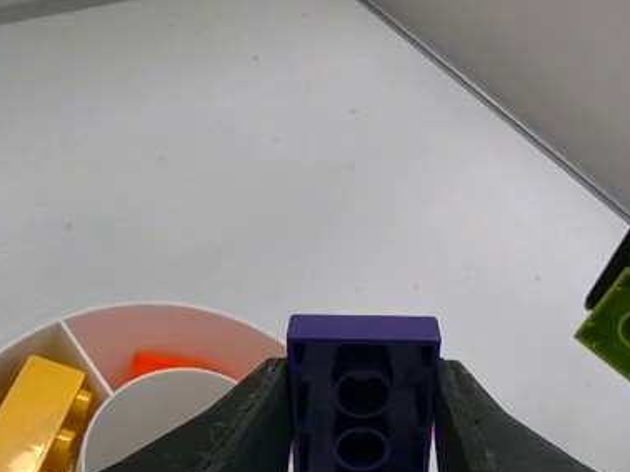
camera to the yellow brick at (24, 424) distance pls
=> 21 centimetres
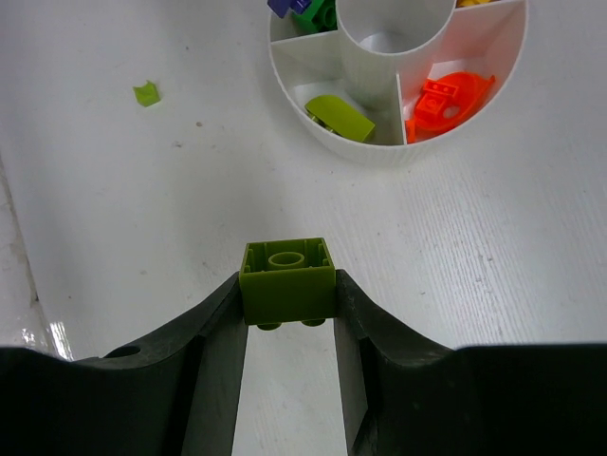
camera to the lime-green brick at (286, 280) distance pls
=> 12 centimetres
